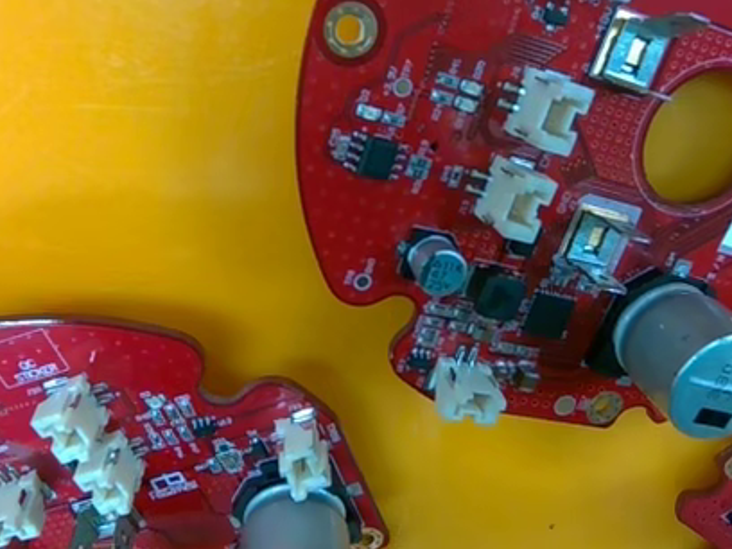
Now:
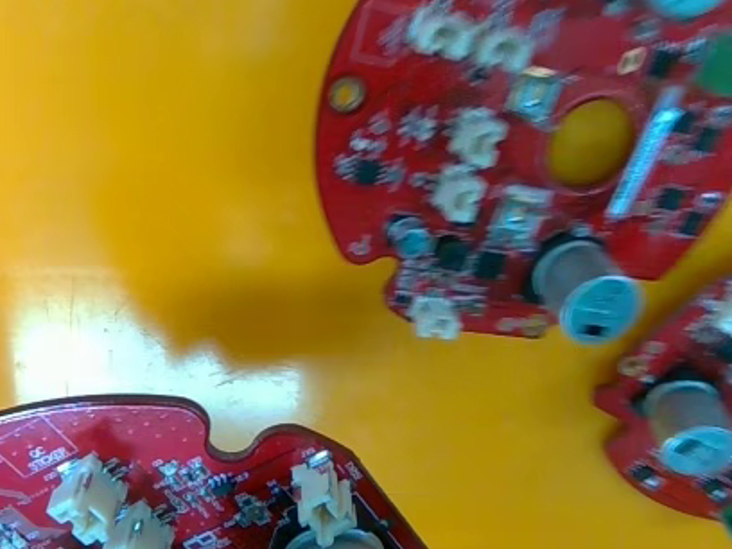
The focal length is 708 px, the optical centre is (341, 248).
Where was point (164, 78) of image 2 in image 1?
[74, 5]
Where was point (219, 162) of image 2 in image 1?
[154, 142]
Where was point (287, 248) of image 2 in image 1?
[250, 280]
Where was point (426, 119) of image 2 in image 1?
[472, 79]
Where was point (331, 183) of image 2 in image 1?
[321, 173]
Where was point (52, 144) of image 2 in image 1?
out of view
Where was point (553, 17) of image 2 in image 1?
out of view
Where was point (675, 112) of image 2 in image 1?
out of view
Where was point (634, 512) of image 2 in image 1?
out of view
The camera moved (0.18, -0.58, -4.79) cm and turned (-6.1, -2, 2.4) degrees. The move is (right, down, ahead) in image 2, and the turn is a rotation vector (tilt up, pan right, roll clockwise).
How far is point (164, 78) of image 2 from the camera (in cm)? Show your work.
Same point in image 1: (74, 5)
Lens distortion: small
Corrected for the turn = (74, 5) rotated by (6.1, 2, -2.4) degrees = (79, -67)
Shift in y = -67 - 78 = -145 px
Pixels from centre = -67 - 248 = -315 px
Depth = (focal length · move down - pixels from centre · move ahead) / shift = (708 · (-0.58) - (-315) · (-4.79)) / (-145) = (-410.64 - 1508.85) / (-145) = -1919.49 / (-145) = 13.2 cm
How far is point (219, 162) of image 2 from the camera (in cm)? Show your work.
Same point in image 1: (154, 142)
Lens distortion: small
Corrected for the turn = (154, 142) rotated by (6.1, 2, -2.4) degrees = (171, 72)
Shift in y = 72 - 162 = -90 px
Pixels from centre = 72 - 248 = -176 px
Depth = (focal length · move down - pixels from centre · move ahead) / shift = (708 · (-0.58) - (-176) · (-4.79)) / (-90) = (-410.64 - 843.04) / (-90) = -1253.68 / (-90) = 13.9 cm
